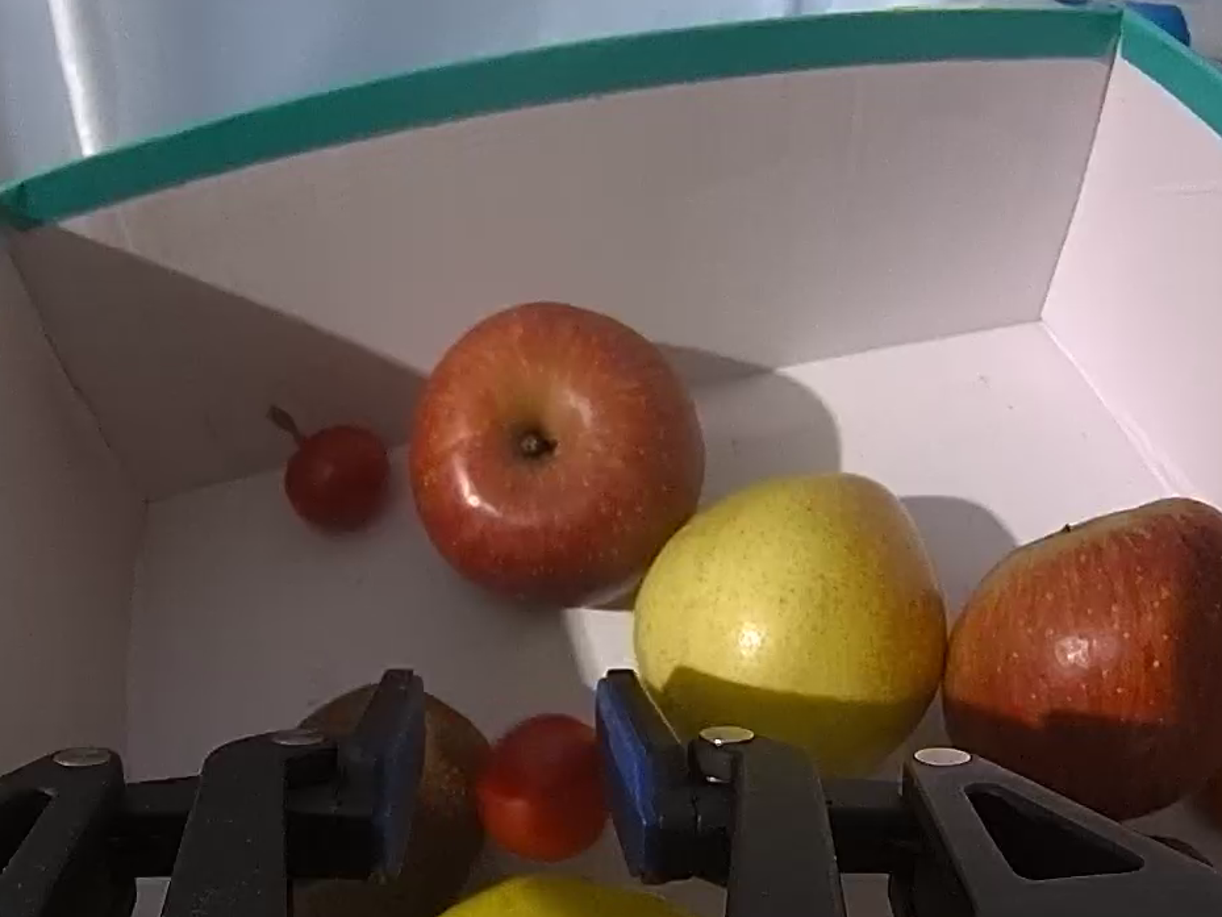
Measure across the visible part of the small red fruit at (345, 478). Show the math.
Physical span ≈ 2.7 cm
Edge pixels: (284, 466), (389, 488)
Span in pixels = √((389 − 284)² + (488 − 466)²) = 107 px
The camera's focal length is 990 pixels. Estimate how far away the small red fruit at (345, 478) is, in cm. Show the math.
Distance from the camera = focal length × physical span / span in pixels = 990 × 2.7 / 107 = 25.0 cm
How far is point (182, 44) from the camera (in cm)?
33.1
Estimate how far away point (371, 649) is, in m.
0.228
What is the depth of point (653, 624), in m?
0.184
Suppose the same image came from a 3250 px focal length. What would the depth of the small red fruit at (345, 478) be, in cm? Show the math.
Distance from the camera = focal length × physical span / span in pixels = 3250 × 2.7 / 107 = 82.0 cm
